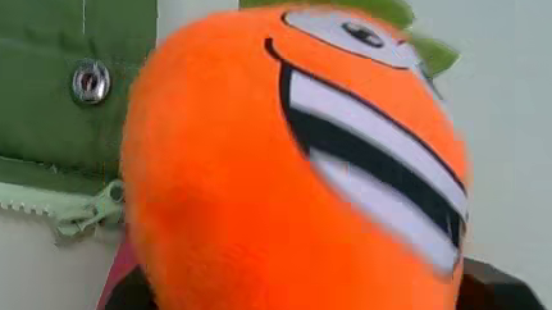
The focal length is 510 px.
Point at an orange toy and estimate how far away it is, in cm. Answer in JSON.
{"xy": [296, 158], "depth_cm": 6.6}
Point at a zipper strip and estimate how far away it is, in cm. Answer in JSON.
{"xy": [73, 213], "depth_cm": 15.3}
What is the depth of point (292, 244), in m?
0.061
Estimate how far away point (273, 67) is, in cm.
7.4
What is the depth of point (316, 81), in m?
0.074
